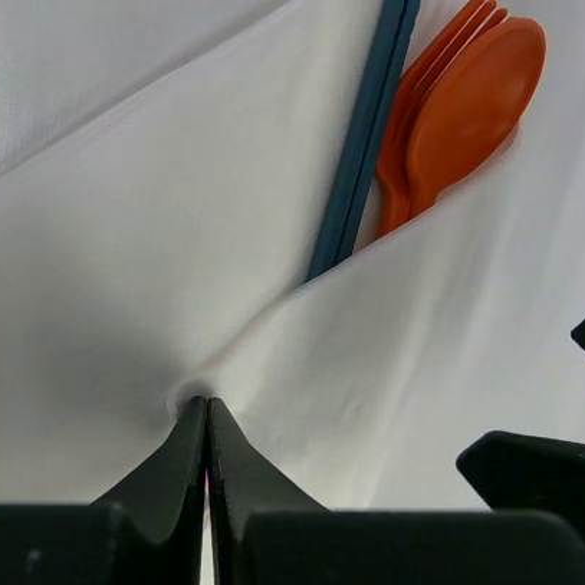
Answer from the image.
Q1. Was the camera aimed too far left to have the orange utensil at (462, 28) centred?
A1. yes

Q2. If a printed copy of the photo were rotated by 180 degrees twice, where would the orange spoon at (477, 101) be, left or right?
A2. right

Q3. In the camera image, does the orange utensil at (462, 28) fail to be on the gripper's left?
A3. yes

